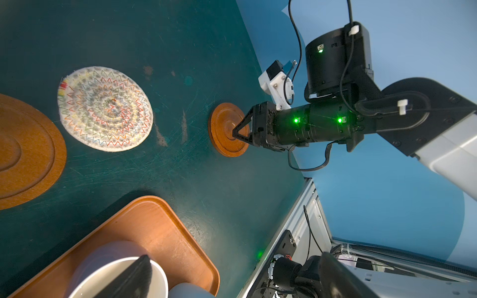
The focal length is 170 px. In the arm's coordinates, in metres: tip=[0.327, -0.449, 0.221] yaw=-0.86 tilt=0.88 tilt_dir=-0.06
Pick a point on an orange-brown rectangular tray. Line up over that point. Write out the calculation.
Orange-brown rectangular tray: pixel (146, 222)
Spot straight below the gripper: (145, 214)
Gap right in the picture: about 0.002 m
Gap up in the picture: about -0.012 m
Picture right, in the arm's axes = (cos(yaw), sin(yaw)) = (cos(-0.86), sin(-0.86)) = (0.652, -0.758)
Picture up, in the arm's axes = (-sin(yaw), cos(yaw)) = (0.758, 0.652)
Move = gap right * picture right + gap up * picture up = 0.002 * (0.652, -0.758) + (-0.012) * (0.758, 0.652) = (-0.008, -0.009) m
Goal = tip + move = (0.327, -0.449) + (-0.008, -0.009) = (0.319, -0.458) m
Distance to move = sqrt((-0.008)^2 + (-0.009)^2) = 0.012 m
Lined up before the move (within 0.02 m)? 0.012 < 0.02, so yes
